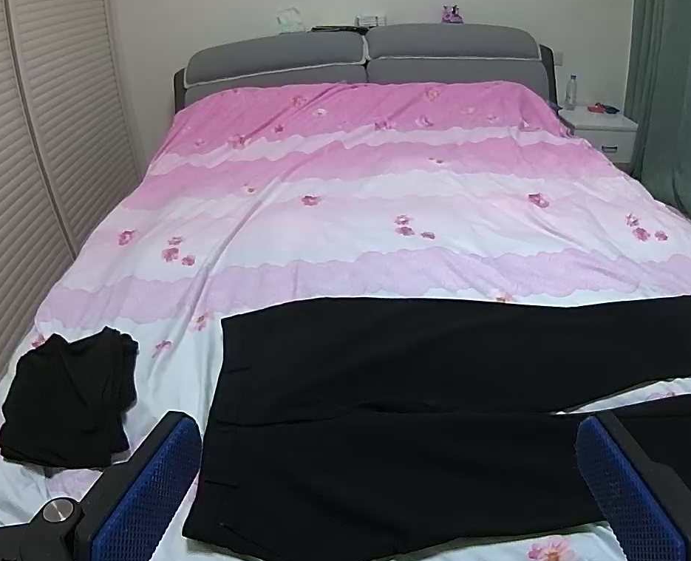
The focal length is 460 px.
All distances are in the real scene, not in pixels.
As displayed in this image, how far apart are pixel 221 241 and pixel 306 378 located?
48.5 cm

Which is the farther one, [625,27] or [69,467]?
[625,27]

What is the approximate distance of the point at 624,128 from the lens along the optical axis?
2.033m

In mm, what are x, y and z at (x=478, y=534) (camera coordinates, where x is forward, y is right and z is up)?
(482, 160, -319)

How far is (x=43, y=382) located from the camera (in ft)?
2.108

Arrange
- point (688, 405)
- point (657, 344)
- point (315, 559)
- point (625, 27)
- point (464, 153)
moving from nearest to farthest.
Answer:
point (315, 559), point (688, 405), point (657, 344), point (464, 153), point (625, 27)

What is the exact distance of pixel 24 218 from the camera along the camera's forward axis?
1484 mm

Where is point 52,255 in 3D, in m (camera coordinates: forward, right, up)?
(1.694, -1.302, 0.115)

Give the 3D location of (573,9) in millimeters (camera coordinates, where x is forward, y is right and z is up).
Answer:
(1946, 1225, 1526)

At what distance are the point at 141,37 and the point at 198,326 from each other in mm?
2140

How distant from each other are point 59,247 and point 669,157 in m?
2.942

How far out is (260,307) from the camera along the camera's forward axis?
33.60 inches

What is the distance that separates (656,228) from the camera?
917 millimetres

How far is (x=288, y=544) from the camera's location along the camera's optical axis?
49.6cm

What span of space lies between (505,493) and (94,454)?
1.987ft

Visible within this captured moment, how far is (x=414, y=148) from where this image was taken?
4.527 feet

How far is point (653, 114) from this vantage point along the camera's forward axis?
5.866ft

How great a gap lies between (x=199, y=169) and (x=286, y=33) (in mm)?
1076

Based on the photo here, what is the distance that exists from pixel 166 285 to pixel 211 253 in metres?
0.133

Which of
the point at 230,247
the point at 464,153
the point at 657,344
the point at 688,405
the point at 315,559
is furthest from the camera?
the point at 464,153

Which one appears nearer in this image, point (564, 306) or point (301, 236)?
point (564, 306)

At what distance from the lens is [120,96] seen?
226.2 centimetres
